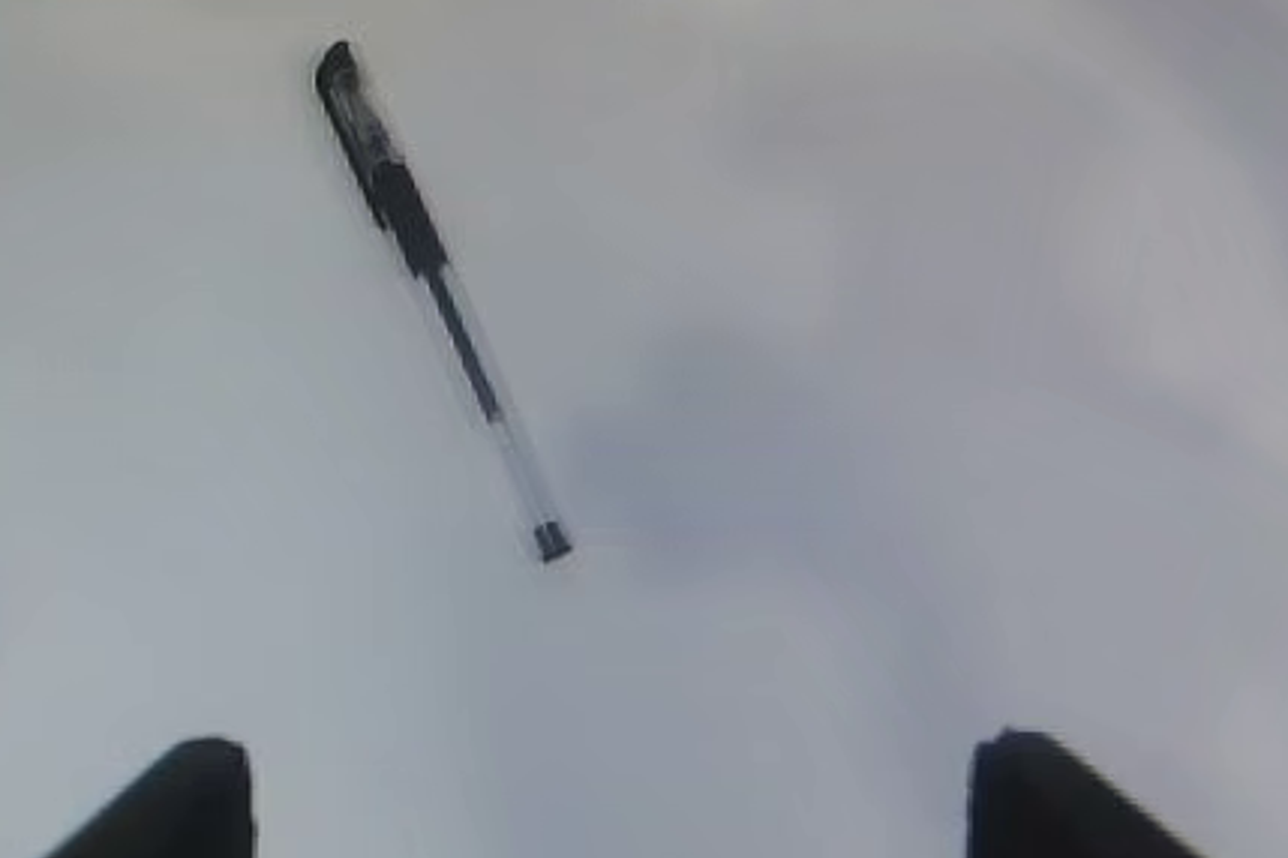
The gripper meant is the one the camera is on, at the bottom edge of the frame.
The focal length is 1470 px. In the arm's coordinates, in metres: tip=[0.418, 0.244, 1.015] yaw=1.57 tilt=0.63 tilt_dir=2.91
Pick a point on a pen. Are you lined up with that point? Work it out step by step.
Pen: pixel (367, 148)
Spot straight below the gripper: (431, 826)
Error right in the image ≈ -0.023 m
Error up in the image ≈ 0.174 m
Image right, in the arm's axes = (cos(yaw), sin(yaw)) = (cos(1.57), sin(1.57)) = (0.001, 1.000)
Image up, in the arm's axes = (-sin(yaw), cos(yaw)) = (-1.000, 0.001)
Move = error right · image right + error up · image up = -0.023 · (0.001, 1.000) + 0.174 · (-1.000, 0.001) = (-0.174, -0.023) m
Target = tip + move = (0.418, 0.244) + (-0.174, -0.023) = (0.244, 0.221) m
Length of the move = √((-0.174)² + (-0.023)²) = 0.176 m
Lined up (within 0.02 m)? 0.176 ≥ 0.02, so no
